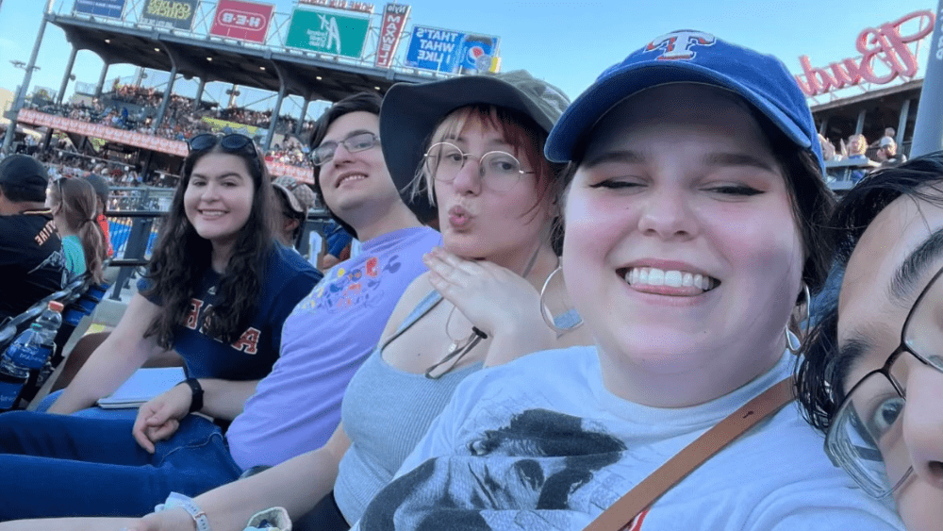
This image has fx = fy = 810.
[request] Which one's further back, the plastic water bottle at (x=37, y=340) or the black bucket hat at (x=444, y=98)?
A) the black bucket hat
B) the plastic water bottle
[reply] B)
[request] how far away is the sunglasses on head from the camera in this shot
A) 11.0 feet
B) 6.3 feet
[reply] B)
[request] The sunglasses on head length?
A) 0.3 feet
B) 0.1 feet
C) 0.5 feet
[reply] C)
